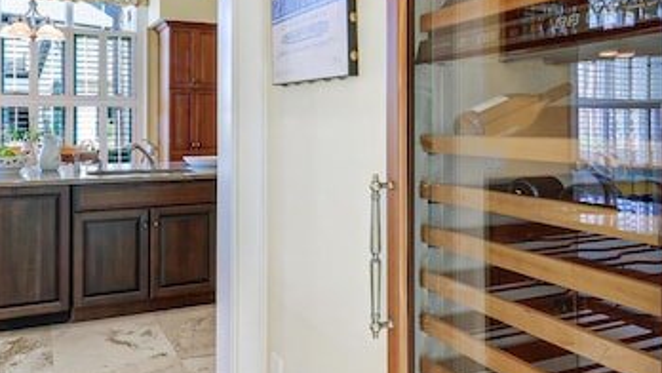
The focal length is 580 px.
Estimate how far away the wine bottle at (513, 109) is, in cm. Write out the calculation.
Endpoints: (455, 124), (567, 102)
True size ≈ 22.2 cm
Size in the image = √((567 − 455)² + (124 − 102)²) = 114 px
Distance = focal length × true size / size in the image = 580 × 22.2 / 114 = 112.9 cm
